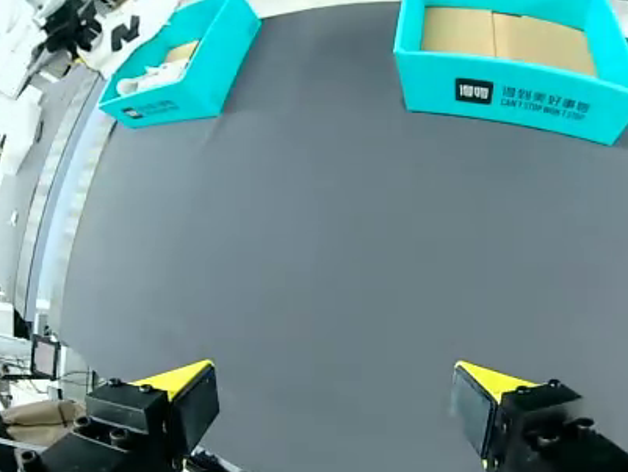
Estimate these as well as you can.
[request] Along the viewing direction, how far away is the spot at pixel (434, 416)? A rough figure will do. Don't use digits.
[reply] fifteen inches
[request] With the spot at pixel (335, 50) as zero, what's the depth of the spot at pixel (79, 187)? A rough figure will do. Don't use digits.
[reply] eleven inches
[request] Compute the depth of the spot at pixel (309, 14) in camera coordinates. A rough figure will do. Don't use digits.
[reply] twenty-six inches
[request] what depth is the spot at pixel (323, 373) at
A rough figure will do. Don't use digits.
[reply] eighteen inches
[request] How far does the camera sit from the spot at pixel (522, 98)? A rough figure will do. Don't use digits.
[reply] fifteen inches
[request] At what distance from the camera does the spot at pixel (544, 157) appear? A rough figure will do. Don't use digits.
[reply] sixteen inches
[request] What is the direct line distance between the spot at pixel (309, 14) and the spot at pixel (522, 98)? A rough figure will do. Don't use digits.
[reply] twenty-one inches
